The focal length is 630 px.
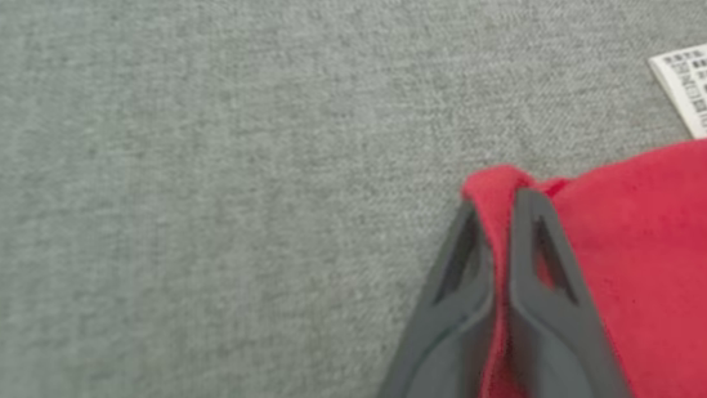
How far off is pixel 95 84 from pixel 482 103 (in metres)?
0.06

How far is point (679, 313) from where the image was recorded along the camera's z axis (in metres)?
0.08

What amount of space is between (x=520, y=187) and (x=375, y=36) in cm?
4.0

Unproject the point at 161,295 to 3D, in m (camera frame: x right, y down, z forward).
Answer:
(-0.025, 0.013, 0.090)

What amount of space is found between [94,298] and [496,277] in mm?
53

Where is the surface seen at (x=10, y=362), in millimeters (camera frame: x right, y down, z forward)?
(-41, 20, 86)

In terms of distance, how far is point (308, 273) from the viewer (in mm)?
90

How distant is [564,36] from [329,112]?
4.8 cm

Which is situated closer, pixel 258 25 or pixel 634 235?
pixel 634 235

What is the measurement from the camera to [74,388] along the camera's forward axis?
0.276 ft

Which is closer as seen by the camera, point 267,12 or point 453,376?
point 453,376

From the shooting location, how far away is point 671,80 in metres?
0.11

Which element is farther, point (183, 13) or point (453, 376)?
point (183, 13)

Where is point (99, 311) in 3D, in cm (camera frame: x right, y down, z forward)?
(-3.2, 1.4, 8.9)

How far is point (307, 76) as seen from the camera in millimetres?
109

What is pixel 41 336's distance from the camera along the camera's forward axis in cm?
8.8

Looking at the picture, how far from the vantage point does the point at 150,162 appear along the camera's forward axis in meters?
0.10

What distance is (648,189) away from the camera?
94mm

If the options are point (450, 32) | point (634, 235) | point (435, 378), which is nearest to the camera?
point (435, 378)

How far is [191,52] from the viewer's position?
0.370 feet

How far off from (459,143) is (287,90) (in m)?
0.03

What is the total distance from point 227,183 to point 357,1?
0.04 m

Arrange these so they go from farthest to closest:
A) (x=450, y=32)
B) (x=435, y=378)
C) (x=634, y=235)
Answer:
(x=450, y=32) > (x=634, y=235) > (x=435, y=378)
